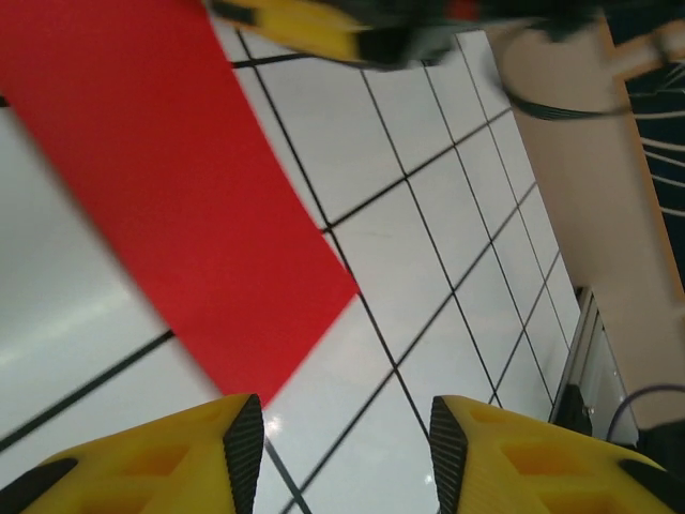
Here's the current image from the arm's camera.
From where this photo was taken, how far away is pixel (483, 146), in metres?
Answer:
Roughly 0.442 metres.
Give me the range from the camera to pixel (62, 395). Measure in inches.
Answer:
Estimated at 5.6 inches.
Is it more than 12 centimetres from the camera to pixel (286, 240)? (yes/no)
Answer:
yes
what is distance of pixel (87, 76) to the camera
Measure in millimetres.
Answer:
Around 165 millimetres.
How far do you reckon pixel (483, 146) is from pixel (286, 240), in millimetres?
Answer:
Looks like 301 millimetres.
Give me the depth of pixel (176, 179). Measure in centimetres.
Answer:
Its depth is about 18.6 centimetres.
